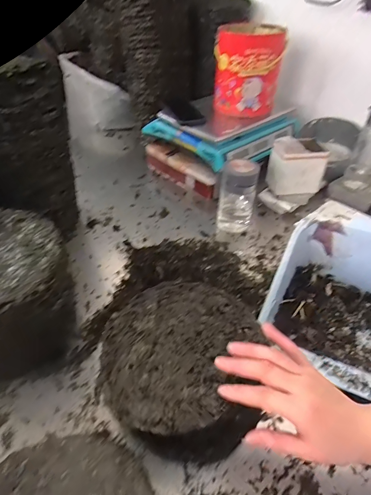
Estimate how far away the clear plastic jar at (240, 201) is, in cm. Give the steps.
Endpoints: (242, 159), (230, 233)
Real size ≈ 17.6 cm
Size in the image = √((242 - 230)² + (233 - 159)²) = 75 px
Focal length ≈ 320 px
Distance from the camera = focal length × real size / size in the image = 320 × 17.6 / 75 = 75.1 cm
